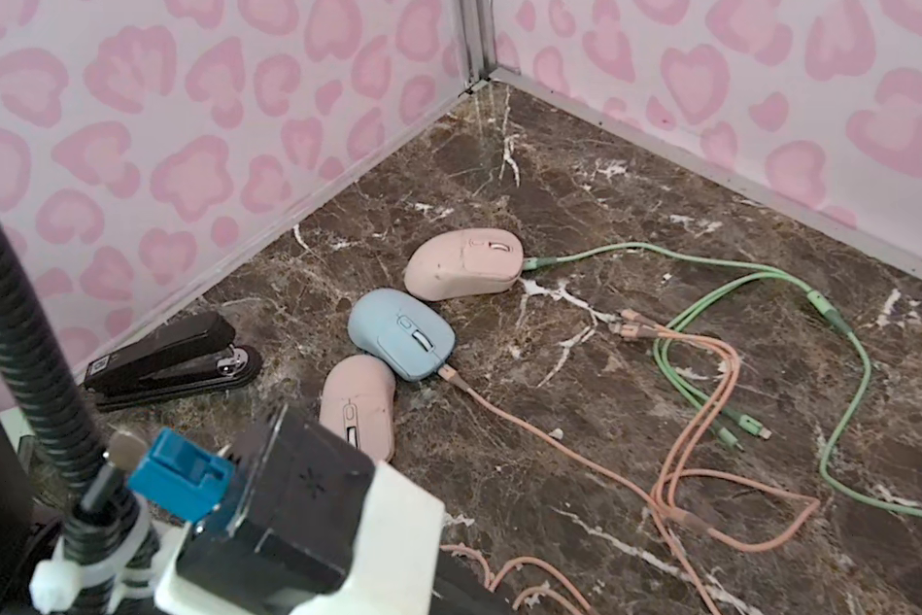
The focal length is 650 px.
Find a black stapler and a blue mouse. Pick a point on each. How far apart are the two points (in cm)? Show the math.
Black stapler: pixel (188, 358), depth ≈ 56.7 cm
Blue mouse: pixel (395, 330), depth ≈ 54.7 cm
Offset across the image ≈ 18.2 cm
Depth offset = 56.7 - 54.7 = 2.0 cm
Total distance = √(offset across the image² + depth offset²) = √(18.2² + 2.0²) = 18.3 cm
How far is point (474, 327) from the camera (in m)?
0.574
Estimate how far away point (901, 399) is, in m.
0.461
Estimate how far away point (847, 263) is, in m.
0.534
